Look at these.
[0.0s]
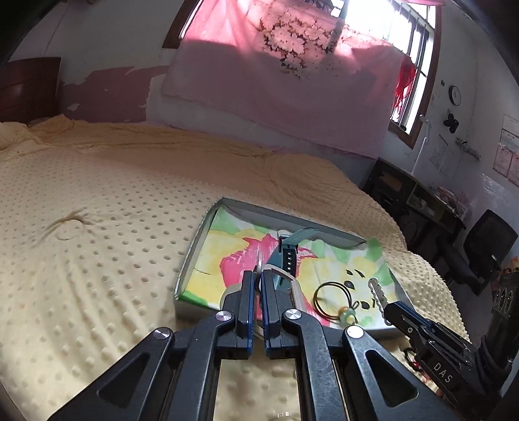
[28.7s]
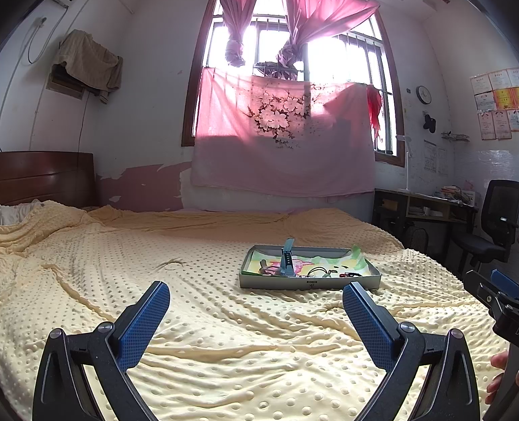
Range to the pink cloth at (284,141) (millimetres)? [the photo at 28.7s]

1392mm.

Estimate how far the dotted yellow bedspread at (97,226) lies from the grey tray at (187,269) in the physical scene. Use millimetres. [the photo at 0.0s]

159mm.

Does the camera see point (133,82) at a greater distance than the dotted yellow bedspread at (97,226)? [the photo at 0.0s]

Yes.

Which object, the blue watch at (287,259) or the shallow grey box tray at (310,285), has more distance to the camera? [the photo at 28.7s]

The blue watch.

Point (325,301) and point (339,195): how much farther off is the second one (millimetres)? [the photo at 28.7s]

1037mm.

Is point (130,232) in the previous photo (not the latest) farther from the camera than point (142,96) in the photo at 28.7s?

No.

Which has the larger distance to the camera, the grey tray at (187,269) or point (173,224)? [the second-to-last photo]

Point (173,224).

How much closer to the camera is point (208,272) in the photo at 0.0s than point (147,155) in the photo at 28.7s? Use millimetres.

1155mm.

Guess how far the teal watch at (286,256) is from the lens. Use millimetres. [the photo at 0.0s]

226mm.

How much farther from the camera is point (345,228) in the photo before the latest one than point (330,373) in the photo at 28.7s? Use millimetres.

375mm.

